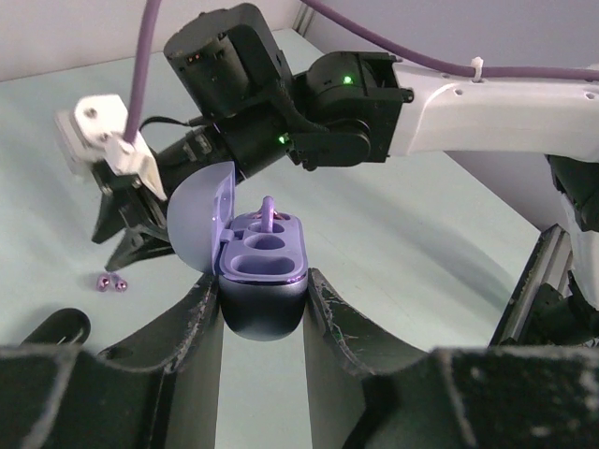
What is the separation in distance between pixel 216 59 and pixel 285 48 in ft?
2.228

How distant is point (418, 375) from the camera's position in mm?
33

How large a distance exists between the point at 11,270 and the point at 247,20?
0.328 meters

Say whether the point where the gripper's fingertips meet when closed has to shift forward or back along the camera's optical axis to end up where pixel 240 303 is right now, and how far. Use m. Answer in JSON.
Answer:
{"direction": "back", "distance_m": 0.043}

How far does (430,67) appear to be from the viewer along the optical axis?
12.39 inches

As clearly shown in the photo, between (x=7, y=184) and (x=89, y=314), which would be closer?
(x=89, y=314)

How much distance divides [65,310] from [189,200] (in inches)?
12.30

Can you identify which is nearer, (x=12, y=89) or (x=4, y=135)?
(x=4, y=135)

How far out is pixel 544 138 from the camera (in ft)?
1.045

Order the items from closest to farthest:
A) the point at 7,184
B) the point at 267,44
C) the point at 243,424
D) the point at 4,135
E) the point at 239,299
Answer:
the point at 243,424 < the point at 239,299 < the point at 267,44 < the point at 7,184 < the point at 4,135

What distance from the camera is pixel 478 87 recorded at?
30.1 centimetres

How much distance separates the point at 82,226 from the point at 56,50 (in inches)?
11.51

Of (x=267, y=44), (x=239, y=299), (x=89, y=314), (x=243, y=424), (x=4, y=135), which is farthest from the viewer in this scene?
(x=4, y=135)

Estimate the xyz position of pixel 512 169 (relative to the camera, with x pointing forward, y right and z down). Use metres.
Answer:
(0.861, 0.438, -0.113)

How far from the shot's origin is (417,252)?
0.641 metres

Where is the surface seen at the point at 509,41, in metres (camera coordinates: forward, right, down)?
(0.769, 0.388, -0.339)

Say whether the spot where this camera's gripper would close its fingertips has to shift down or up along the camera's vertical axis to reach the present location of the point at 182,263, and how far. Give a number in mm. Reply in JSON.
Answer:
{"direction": "down", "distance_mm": 26}

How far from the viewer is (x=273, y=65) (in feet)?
0.898

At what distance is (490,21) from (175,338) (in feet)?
2.901

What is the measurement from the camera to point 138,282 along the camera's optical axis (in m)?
0.422

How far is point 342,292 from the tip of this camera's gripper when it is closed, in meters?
0.393

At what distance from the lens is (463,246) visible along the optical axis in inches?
27.56

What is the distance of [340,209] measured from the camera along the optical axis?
629 mm

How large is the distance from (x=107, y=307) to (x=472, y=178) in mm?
738

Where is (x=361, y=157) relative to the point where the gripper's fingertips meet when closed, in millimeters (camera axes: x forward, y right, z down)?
(159, 58, -70)

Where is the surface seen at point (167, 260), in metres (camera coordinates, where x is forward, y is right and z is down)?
(0.453, -0.153, 0.041)

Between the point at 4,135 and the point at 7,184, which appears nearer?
the point at 7,184
